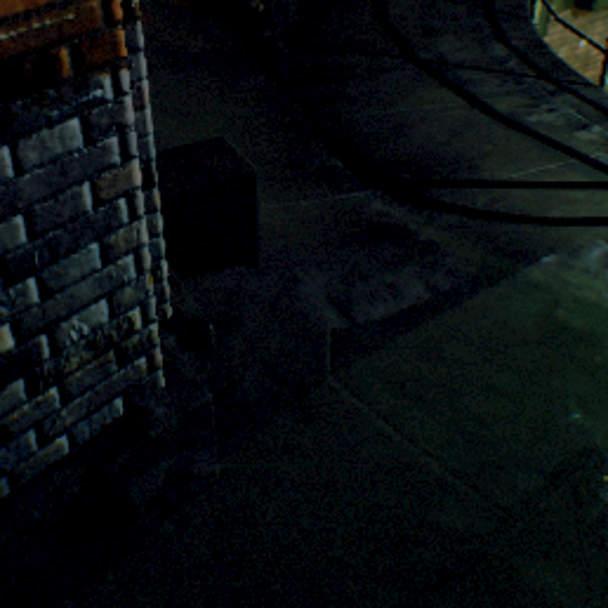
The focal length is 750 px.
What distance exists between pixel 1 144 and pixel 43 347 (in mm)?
612

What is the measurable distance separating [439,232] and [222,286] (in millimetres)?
1326

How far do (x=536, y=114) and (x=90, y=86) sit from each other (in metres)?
3.77

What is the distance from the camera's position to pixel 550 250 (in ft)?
12.3

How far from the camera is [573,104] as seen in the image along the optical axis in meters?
5.00

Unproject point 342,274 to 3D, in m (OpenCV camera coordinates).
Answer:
(0.14, -0.14, 3.31)

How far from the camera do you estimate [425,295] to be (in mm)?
3269

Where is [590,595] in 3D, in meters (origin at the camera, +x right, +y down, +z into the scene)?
(0.81, 0.83, 2.72)

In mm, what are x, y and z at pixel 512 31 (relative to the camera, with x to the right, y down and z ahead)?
(1622, -2172, 6081)

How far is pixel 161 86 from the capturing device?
15.4ft

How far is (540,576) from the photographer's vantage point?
2751 mm

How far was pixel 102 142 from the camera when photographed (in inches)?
72.3

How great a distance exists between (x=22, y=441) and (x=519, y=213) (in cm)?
277

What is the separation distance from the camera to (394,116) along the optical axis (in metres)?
4.87

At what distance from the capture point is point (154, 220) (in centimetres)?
245

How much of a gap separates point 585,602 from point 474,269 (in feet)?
4.56

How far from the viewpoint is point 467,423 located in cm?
302
